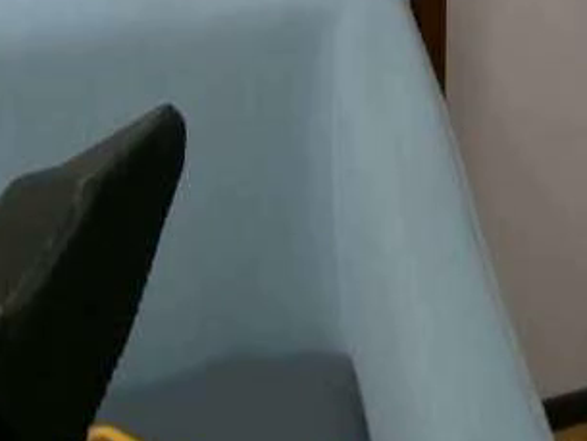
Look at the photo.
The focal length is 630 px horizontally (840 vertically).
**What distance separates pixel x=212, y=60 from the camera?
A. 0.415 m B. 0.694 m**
B

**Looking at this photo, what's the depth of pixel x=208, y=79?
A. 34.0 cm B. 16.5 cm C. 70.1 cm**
C

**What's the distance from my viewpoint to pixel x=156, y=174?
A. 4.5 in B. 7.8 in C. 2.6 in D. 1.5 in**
A

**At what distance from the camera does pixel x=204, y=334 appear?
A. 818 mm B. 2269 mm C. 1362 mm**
A

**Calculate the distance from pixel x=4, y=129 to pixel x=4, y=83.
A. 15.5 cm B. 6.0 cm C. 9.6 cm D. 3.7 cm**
D

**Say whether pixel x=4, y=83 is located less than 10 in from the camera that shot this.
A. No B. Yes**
A

